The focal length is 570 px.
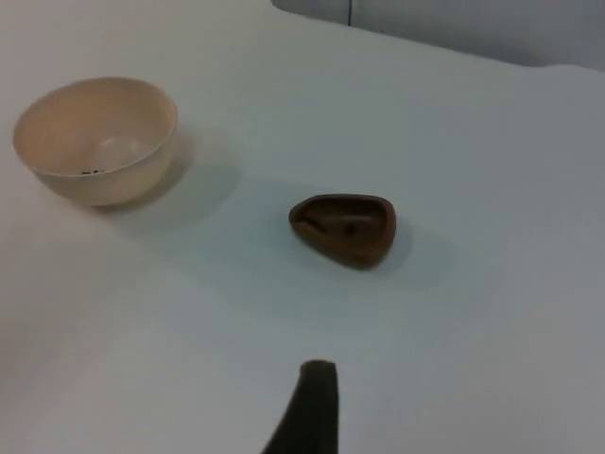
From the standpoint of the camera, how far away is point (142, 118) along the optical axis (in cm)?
58.5

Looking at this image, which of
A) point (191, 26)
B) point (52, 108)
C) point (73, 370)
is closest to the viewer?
point (73, 370)

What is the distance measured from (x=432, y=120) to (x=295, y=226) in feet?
0.740

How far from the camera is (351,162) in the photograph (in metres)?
0.587

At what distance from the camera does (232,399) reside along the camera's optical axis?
16.30 inches

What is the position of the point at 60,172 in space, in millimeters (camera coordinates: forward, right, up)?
(561, -232, 69)

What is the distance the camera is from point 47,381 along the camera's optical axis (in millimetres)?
428

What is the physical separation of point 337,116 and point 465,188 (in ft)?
0.551

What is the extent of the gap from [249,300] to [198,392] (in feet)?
0.288

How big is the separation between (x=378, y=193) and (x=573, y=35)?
13.07 inches

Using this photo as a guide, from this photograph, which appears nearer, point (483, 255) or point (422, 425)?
point (422, 425)

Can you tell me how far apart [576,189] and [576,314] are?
0.150 meters

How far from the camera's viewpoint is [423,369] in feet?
1.401

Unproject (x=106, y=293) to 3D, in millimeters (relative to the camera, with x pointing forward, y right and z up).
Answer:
(481, -162, -42)

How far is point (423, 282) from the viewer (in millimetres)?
481

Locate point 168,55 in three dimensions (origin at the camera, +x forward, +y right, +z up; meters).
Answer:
(0.730, -0.167, 0.237)

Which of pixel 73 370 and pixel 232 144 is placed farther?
pixel 232 144

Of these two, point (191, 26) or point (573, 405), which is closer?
point (573, 405)

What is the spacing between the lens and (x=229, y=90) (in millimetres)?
676

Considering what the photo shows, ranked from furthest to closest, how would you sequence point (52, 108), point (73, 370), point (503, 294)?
1. point (52, 108)
2. point (503, 294)
3. point (73, 370)

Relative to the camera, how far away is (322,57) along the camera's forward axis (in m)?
0.722

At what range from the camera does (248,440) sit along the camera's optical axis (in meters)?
0.394

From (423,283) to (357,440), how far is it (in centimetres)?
14.8
